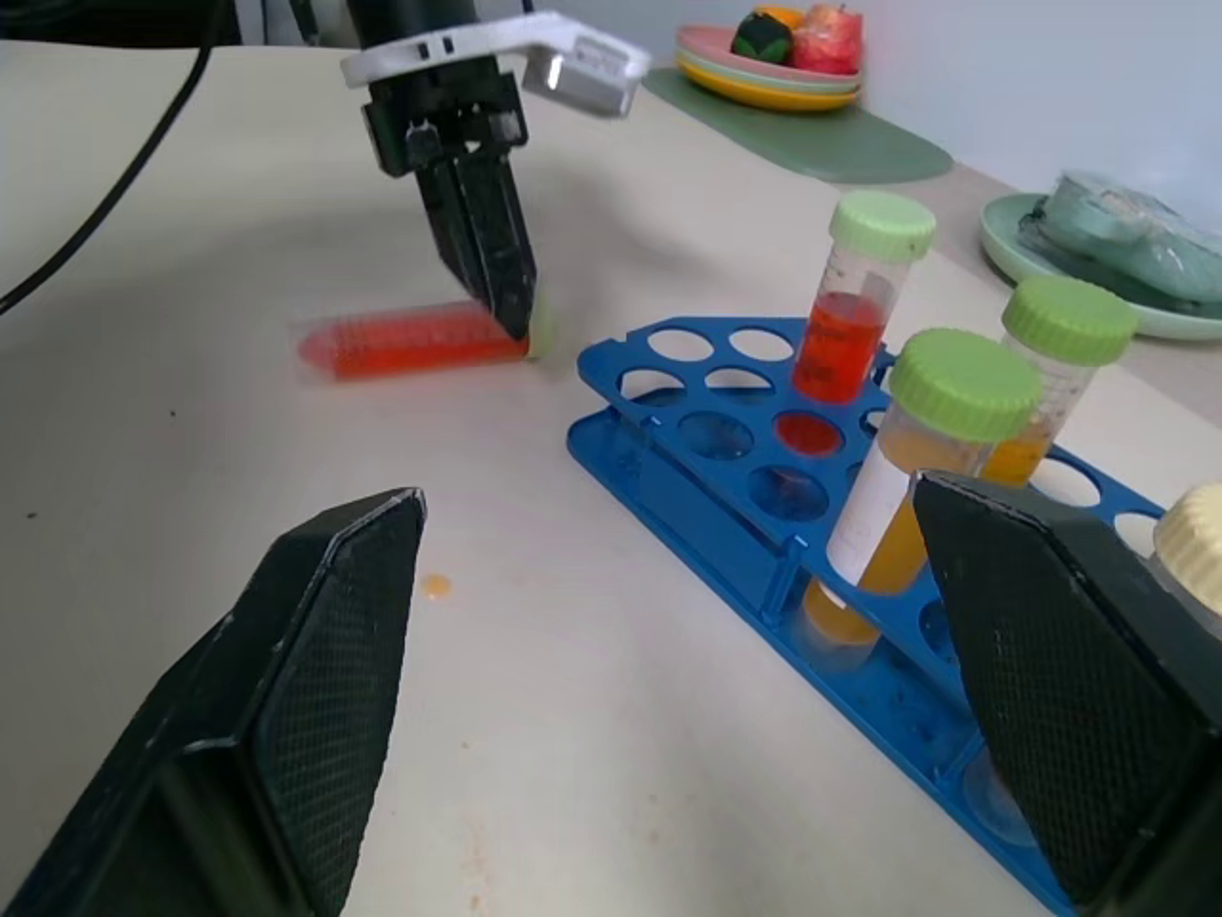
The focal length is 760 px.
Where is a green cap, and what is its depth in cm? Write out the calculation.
Position in the image: (957, 381)
Edges: (902, 354), (1030, 418)
Span in pixels = √((1030 − 902)² + (418 − 354)²) = 143 px
True span ≈ 3.3 cm
Distance = focal length × true span ÷ span in pixels = 760 × 3.3 ÷ 143 = 17.5 cm
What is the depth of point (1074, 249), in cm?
48.7
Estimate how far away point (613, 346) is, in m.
0.309
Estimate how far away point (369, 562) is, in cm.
7.9
